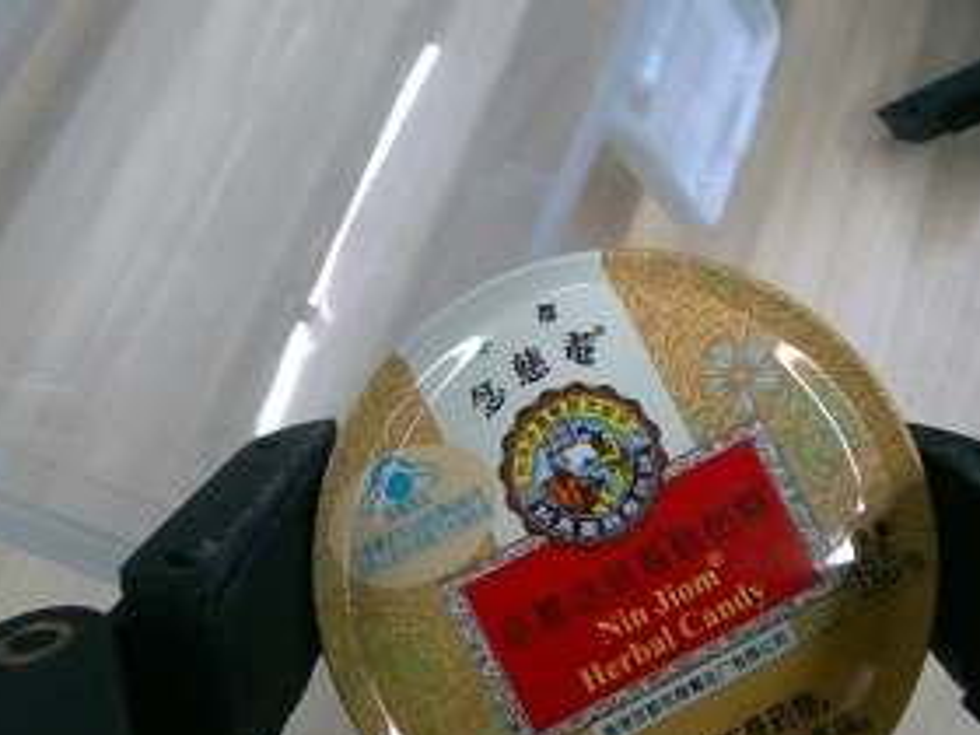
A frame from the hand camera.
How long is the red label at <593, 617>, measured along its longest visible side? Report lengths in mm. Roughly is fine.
34 millimetres
